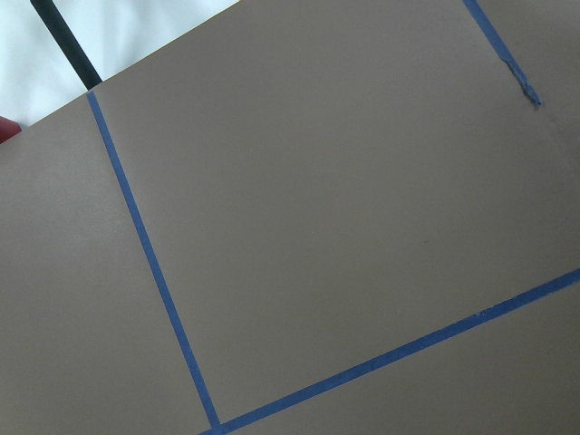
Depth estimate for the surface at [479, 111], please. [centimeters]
39.5 centimeters
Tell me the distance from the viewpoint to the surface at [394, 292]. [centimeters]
39.2 centimeters
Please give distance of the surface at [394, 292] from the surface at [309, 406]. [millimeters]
134 millimeters
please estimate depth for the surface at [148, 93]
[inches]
18.8 inches
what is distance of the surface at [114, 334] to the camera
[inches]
17.7 inches
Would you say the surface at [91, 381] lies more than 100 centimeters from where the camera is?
No
